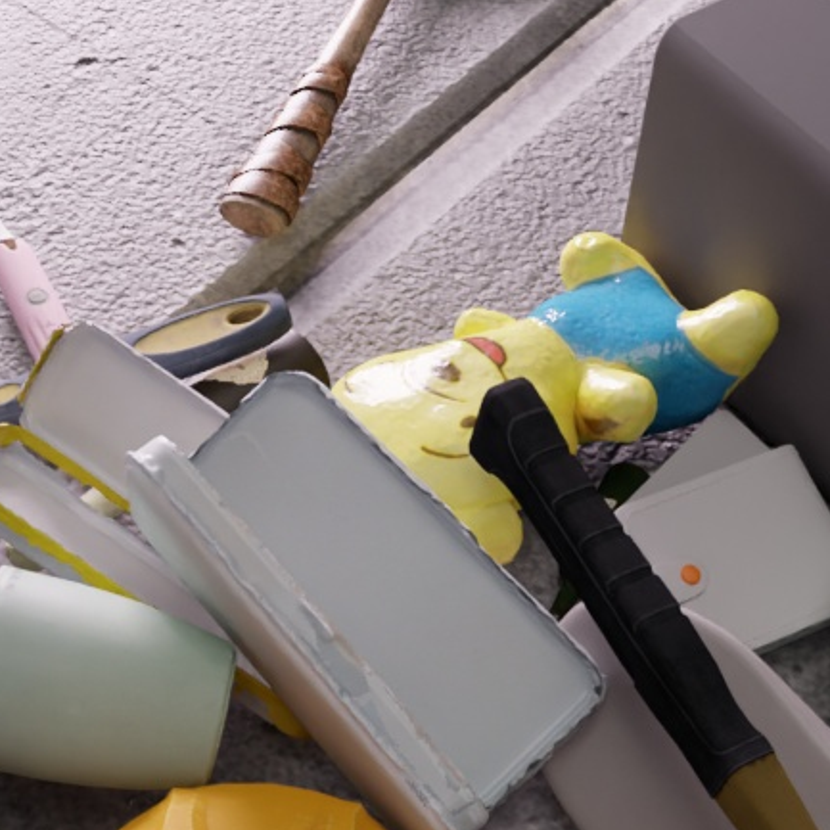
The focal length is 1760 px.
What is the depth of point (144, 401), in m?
0.839
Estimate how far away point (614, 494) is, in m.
0.841
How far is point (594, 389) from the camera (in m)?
0.820
